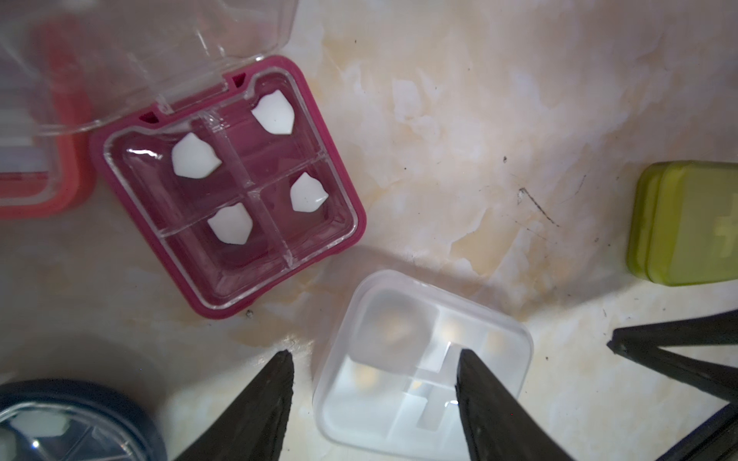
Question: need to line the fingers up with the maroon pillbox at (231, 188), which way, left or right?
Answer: left

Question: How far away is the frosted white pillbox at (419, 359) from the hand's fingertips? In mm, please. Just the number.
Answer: 26

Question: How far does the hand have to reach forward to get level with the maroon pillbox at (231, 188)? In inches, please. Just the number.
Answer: 1.0

